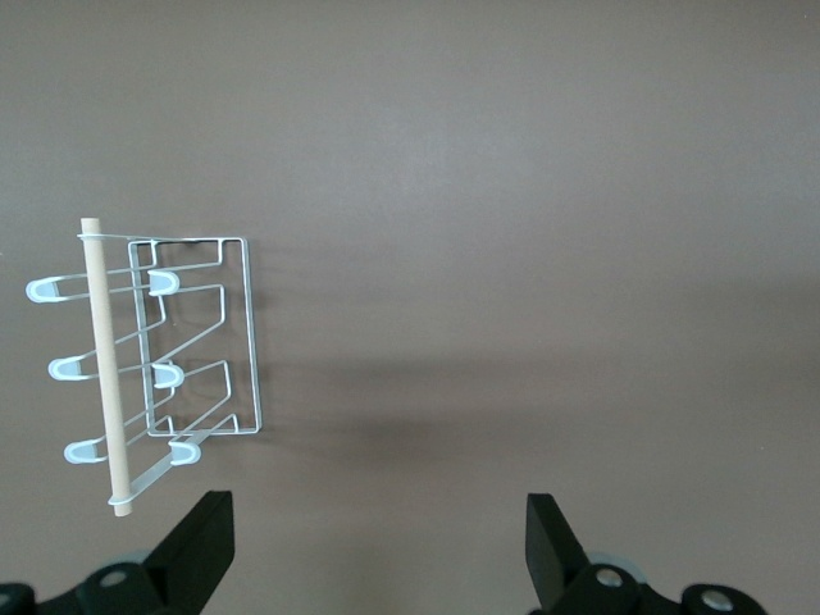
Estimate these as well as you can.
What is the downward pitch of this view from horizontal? about 82 degrees
